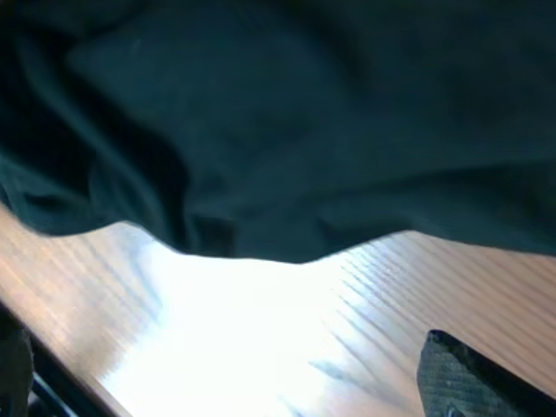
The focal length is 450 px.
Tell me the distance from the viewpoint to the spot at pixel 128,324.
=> 33.2 centimetres
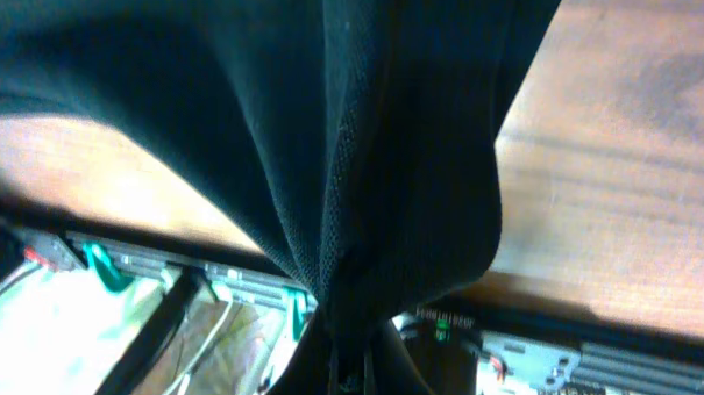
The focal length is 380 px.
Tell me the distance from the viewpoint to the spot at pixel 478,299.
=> 30.5 centimetres
